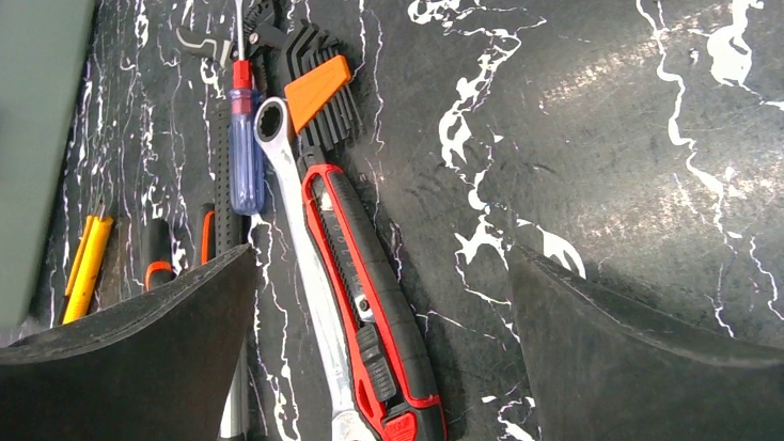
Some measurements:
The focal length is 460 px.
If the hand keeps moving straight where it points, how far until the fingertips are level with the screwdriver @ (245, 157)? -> 5.0 inches
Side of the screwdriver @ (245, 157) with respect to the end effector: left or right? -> Left
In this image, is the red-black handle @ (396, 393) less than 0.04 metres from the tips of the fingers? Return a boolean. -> False
